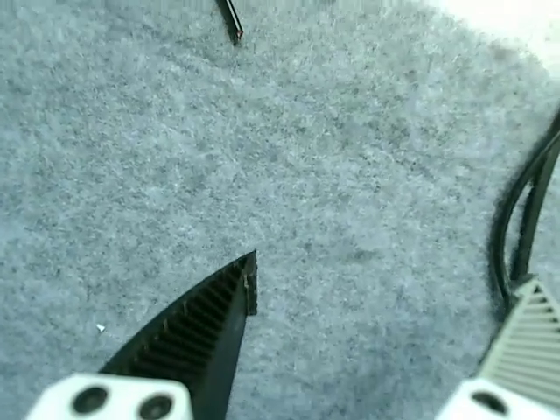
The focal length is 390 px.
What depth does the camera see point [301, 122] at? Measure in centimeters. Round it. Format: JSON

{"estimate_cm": 14}

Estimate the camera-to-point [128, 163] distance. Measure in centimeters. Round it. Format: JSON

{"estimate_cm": 14}

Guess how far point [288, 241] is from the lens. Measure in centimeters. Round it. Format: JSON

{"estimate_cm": 14}

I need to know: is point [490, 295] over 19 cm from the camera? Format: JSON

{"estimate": false}

